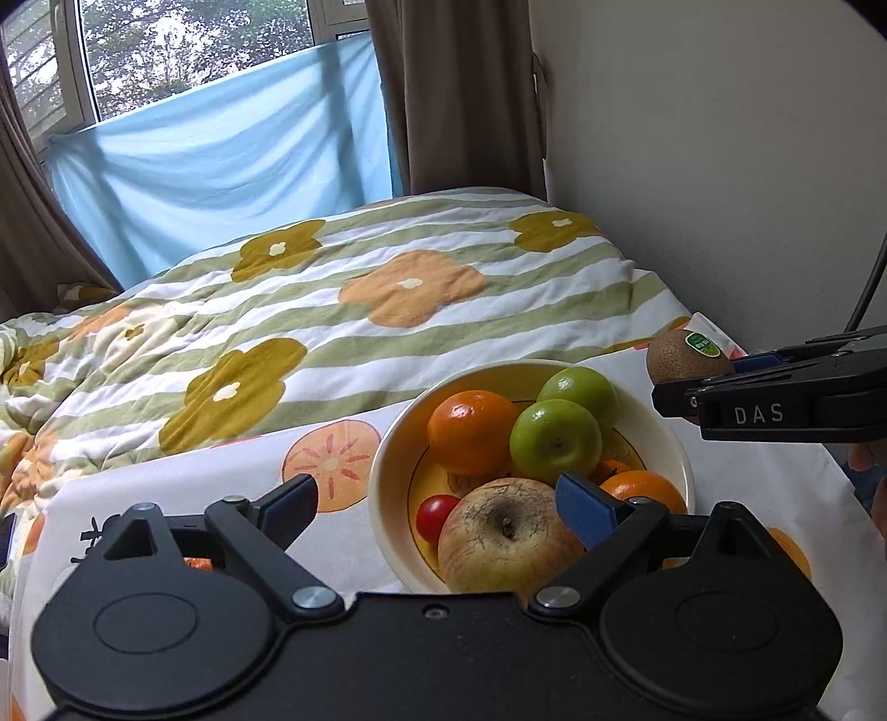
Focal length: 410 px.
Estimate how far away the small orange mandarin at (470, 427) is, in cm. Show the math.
True span ~ 5.4 cm
Opposite edges: (462, 475), (478, 390)
Span in pixels = sqrt((478 - 462)**2 + (475 - 390)**2) = 86 px
Distance from the camera = focal length * true span / span in pixels = 410 * 5.4 / 86 = 25.7 cm
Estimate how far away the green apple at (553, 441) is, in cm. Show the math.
True span ~ 5.3 cm
Opposite edges: (509, 450), (601, 433)
Span in pixels = sqrt((601 - 509)**2 + (450 - 433)**2) = 94 px
Distance from the camera = focal length * true span / span in pixels = 410 * 5.3 / 94 = 23.1 cm
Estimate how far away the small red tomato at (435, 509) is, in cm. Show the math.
True span ~ 2.8 cm
Opposite edges: (422, 536), (444, 494)
Span in pixels = sqrt((444 - 422)**2 + (536 - 494)**2) = 47 px
Distance from the camera = focal length * true span / span in pixels = 410 * 2.8 / 47 = 24.4 cm
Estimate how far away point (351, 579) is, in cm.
23.2
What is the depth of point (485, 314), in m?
0.73
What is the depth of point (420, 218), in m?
1.03
